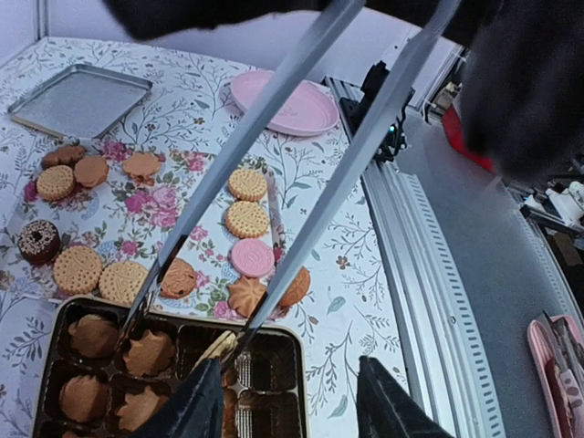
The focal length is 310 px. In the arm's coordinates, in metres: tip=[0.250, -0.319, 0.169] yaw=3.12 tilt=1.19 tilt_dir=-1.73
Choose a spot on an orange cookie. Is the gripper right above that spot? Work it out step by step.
Orange cookie: pixel (297, 296)
Where the gripper would land: (232, 406)
Offset right in the picture: about 0.053 m
Offset up in the picture: about 0.104 m
Picture right, in the arm's axes = (cos(yaw), sin(yaw)) = (cos(3.12), sin(3.12)) = (-1.000, 0.022)
Picture up, in the arm's axes = (-sin(yaw), cos(yaw)) = (-0.022, -1.000)
Move = offset right * picture right + offset up * picture up = 0.053 * (-1.000, 0.022) + 0.104 * (-0.022, -1.000) = (-0.055, -0.103) m
New position = tip + move = (0.250, -0.319) + (-0.055, -0.103) = (0.195, -0.422) m
Length of the move = sqrt((-0.055)^2 + (-0.103)^2) = 0.117 m
Lined up (within 0.02 m)? 0.117 >= 0.02, so no
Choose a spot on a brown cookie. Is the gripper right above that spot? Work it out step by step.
Brown cookie: pixel (179, 282)
Where the gripper would land: (232, 406)
Offset right in the picture: about -0.053 m
Offset up in the picture: about 0.106 m
Picture right, in the arm's axes = (cos(yaw), sin(yaw)) = (cos(3.12), sin(3.12)) = (-1.000, 0.022)
Picture up, in the arm's axes = (-sin(yaw), cos(yaw)) = (-0.022, -1.000)
Move = offset right * picture right + offset up * picture up = -0.053 * (-1.000, 0.022) + 0.106 * (-0.022, -1.000) = (0.051, -0.107) m
New position = tip + move = (0.250, -0.319) + (0.051, -0.107) = (0.301, -0.426) m
Length of the move = sqrt(0.051^2 + (-0.107)^2) = 0.119 m
Lined up (within 0.02 m)? 0.119 >= 0.02, so no
